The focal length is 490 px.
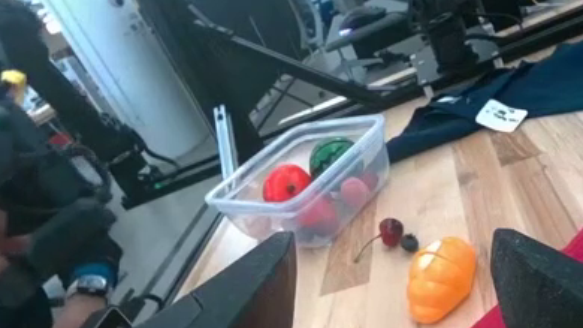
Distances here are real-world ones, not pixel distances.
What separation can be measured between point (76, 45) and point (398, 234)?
3.668 meters

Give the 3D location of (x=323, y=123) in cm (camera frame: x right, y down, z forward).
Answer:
(4.0, -4.8, 59.0)

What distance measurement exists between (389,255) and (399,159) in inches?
7.09

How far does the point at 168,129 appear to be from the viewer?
3.871 m

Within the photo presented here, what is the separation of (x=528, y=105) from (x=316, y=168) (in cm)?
24.7

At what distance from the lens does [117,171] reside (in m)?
0.890

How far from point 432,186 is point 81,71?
365.1cm

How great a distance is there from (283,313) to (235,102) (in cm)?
71.0

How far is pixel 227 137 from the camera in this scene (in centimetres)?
76.9

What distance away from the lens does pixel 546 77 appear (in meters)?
0.549

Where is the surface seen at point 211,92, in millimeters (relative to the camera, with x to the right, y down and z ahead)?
(-120, -110, 774)

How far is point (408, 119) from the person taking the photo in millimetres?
664

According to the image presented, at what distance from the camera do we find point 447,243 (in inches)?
13.29

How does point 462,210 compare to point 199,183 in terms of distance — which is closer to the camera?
point 462,210

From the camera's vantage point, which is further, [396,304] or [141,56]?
[141,56]

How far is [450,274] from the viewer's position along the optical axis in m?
0.317

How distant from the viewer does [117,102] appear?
3.762 m

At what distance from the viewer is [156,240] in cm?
71.7

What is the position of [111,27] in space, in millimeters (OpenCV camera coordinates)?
(-1290, -987, 3715)

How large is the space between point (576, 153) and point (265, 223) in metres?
0.295

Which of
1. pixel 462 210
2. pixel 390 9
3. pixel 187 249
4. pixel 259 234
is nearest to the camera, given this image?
pixel 462 210

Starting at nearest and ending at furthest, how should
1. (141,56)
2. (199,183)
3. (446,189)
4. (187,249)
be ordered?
(446,189) < (187,249) < (199,183) < (141,56)

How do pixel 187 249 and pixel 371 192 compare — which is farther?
pixel 187 249
